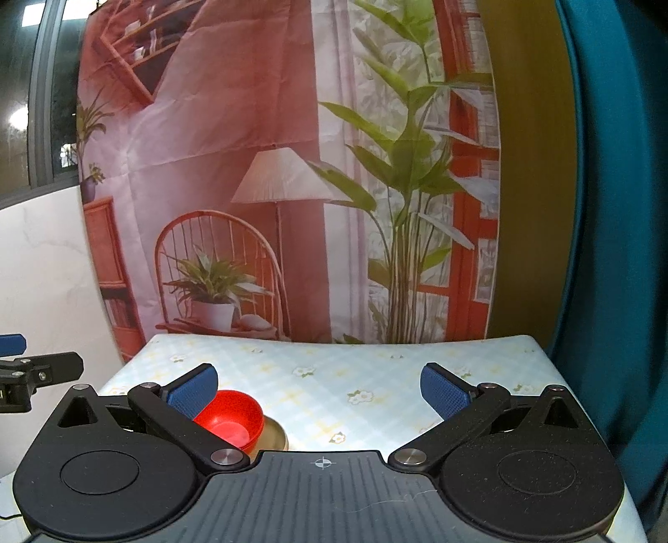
How far is the spot at (355, 320) from where the picture was taken? Use cm. A rough figure will do. Spell it out. -> Seventy-eight centimetres
Is the spot at (485, 348) less than 100 centimetres out from the lens? -> Yes
Tell me how far into the scene the spot at (419, 233) sits, measured from the camera. Use cm. A rough figure will do. Spell it out. -> Sixty-six centimetres
Give me the depth of the spot at (533, 289). Use cm. A rough figure will do. Spell it out. -> Sixty-seven centimetres
depth of the spot at (245, 46)
Use cm. A rough figure will do. Spell it out. -> Fifty-six centimetres
Tell me the distance from the viewpoint to the spot at (303, 206). Use cm. A rough figure will do. Spell it out. -> Sixty-nine centimetres
